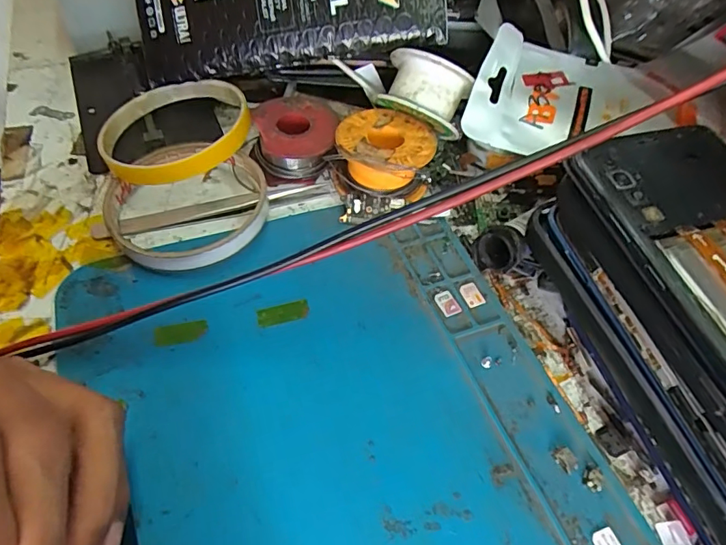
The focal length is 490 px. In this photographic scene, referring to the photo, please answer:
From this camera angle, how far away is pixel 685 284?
0.171 meters

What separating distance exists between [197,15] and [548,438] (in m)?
0.280

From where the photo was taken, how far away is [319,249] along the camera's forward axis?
0.184 meters

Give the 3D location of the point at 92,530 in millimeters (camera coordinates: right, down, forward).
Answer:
(-74, 70, 128)

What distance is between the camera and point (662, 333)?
175mm

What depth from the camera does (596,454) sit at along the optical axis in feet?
0.664

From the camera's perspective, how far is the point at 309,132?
0.877 feet

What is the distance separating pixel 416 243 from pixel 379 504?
128mm

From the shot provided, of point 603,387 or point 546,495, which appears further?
point 603,387

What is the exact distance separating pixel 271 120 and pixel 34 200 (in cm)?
13.7

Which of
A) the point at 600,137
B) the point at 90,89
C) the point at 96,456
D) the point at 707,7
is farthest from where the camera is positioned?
the point at 90,89

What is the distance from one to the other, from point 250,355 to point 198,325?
0.028 meters

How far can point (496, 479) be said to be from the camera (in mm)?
192

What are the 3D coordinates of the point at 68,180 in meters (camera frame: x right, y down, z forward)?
(-0.168, -0.053, 0.264)

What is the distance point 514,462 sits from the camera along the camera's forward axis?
0.197 m

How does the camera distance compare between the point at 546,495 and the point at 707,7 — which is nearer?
the point at 546,495

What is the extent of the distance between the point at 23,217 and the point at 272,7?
17.4 centimetres

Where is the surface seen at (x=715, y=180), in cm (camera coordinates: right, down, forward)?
(13.5, -3.5, 20.1)

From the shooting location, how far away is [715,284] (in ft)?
0.562

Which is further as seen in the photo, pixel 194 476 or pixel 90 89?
pixel 90 89

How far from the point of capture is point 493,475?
19.3 cm

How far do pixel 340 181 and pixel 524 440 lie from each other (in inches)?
6.14

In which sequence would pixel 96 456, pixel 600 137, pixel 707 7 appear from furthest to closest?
pixel 707 7 > pixel 600 137 > pixel 96 456
